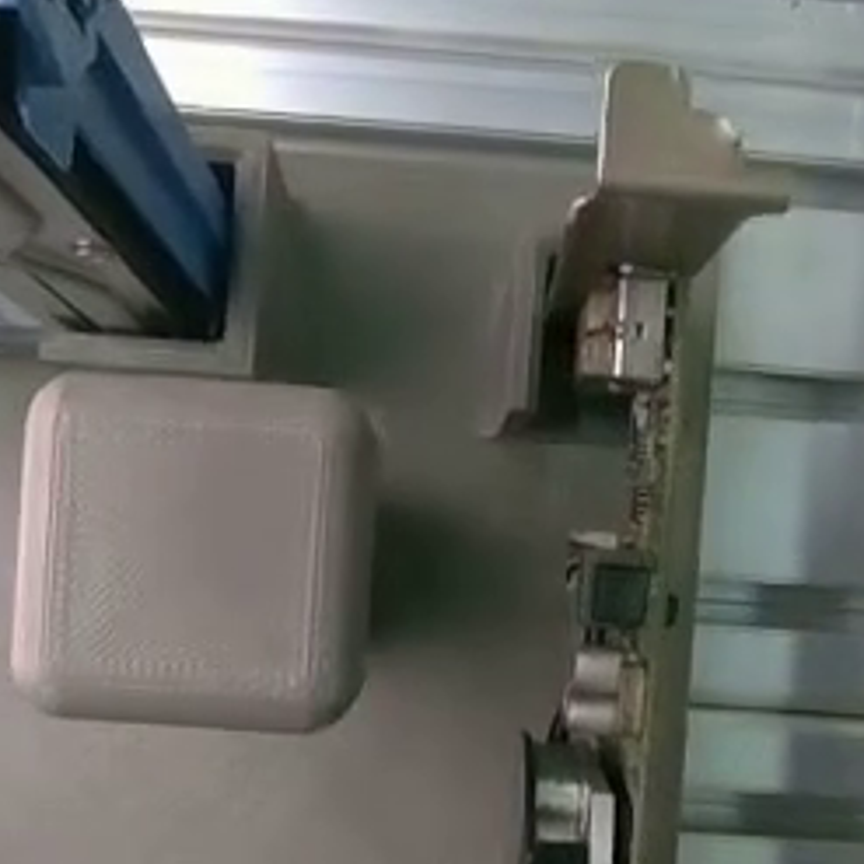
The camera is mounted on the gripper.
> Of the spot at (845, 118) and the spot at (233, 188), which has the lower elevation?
The spot at (845, 118).
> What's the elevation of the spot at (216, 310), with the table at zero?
4.2 cm.
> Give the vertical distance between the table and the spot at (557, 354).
3.8 cm.
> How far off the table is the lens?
26.0 cm.
